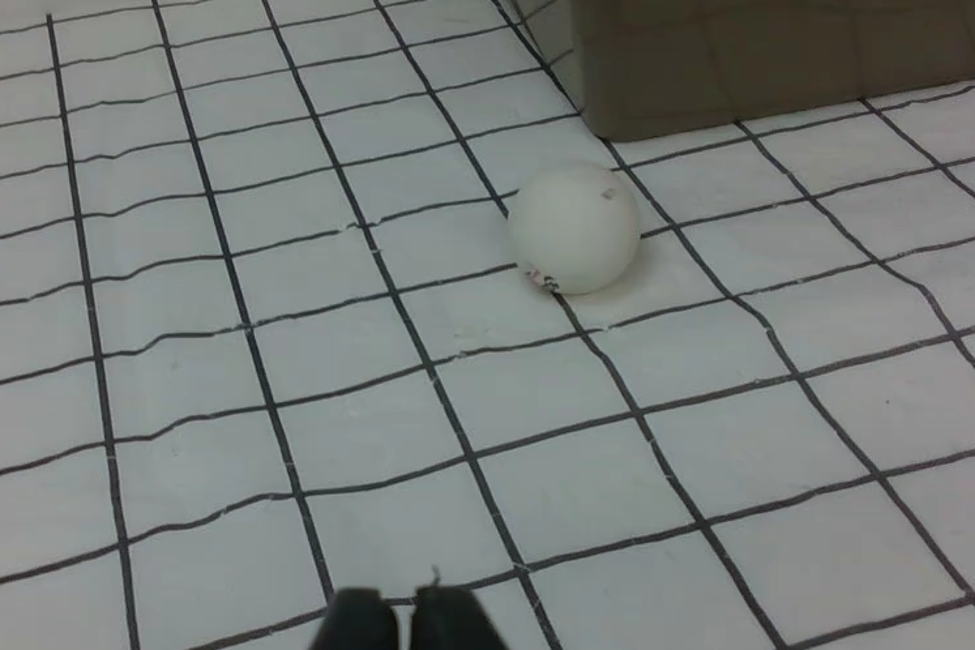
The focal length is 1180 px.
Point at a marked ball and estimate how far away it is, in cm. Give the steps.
Location: (573, 226)
Endpoints: (566, 163), (583, 295)
Size in the image = √((583 - 566)² + (295 - 163)²) = 133 px
Real size ≈ 4.1 cm
Depth = focal length · real size / size in the image = 1180 · 4.1 / 133 = 36.4 cm
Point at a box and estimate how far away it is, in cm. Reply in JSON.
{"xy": [841, 38], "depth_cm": 40.8}
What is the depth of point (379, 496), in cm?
31.9
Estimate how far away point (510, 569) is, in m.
0.297
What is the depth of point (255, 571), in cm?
30.3
